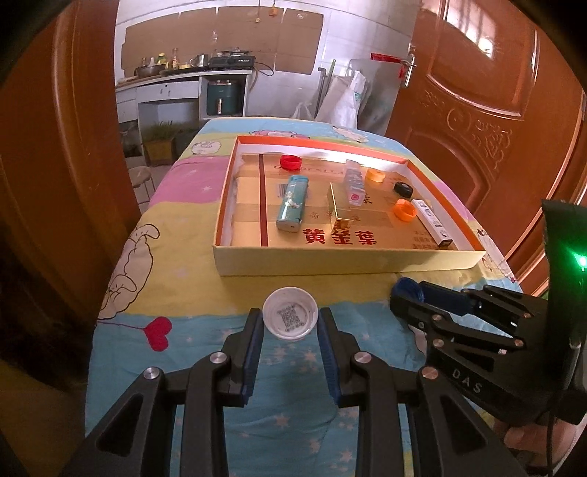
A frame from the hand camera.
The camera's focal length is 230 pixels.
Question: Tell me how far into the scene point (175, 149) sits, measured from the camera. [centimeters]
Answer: 146.2 cm.

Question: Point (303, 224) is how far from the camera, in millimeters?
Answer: 221 mm from the camera.

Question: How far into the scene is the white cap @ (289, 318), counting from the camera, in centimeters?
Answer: Its depth is about 12.1 cm.

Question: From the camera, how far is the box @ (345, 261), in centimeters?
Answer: The depth is 17.3 cm.

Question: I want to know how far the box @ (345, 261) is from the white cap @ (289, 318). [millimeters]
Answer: Somewhere around 74 mm.

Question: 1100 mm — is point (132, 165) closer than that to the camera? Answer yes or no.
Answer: No

